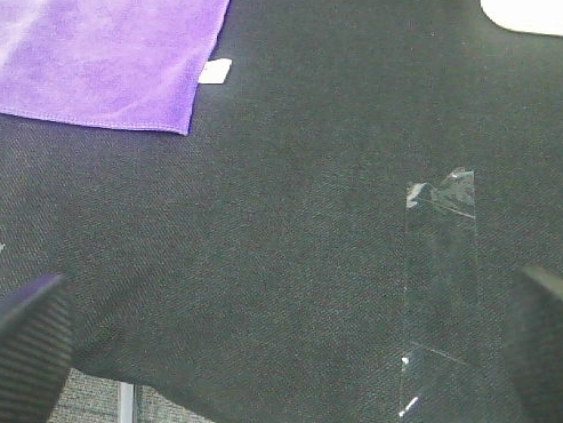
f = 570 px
- How far should you strafe to line up with the tape strip at pixel (440, 255), in centimetres?
= right 10.2
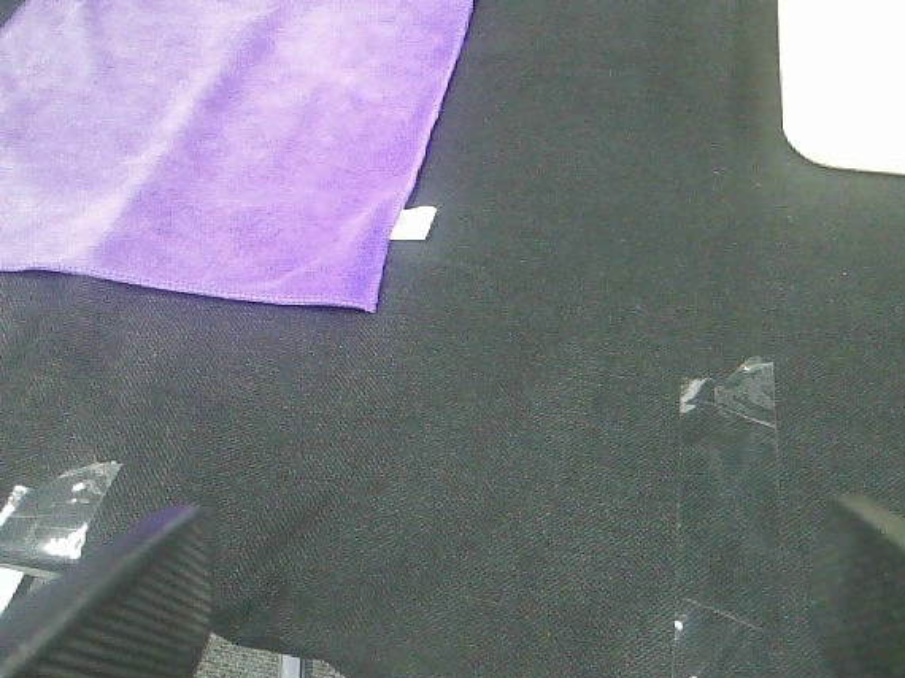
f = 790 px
- How far should you strafe to line up with the tag at pixel (416, 221), in centimetres?
= left 4.4
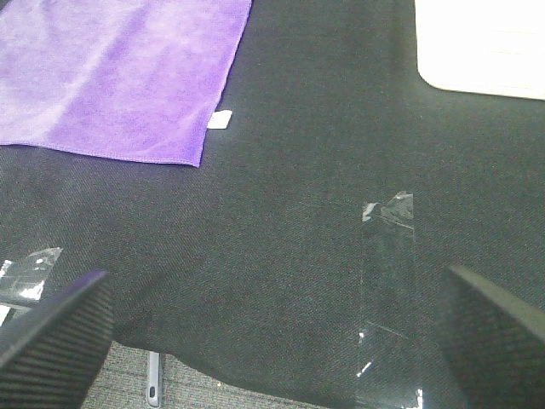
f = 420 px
- How far should you strafe to line up with the tag at pixel (221, 119), in centimetres?
= left 4.6
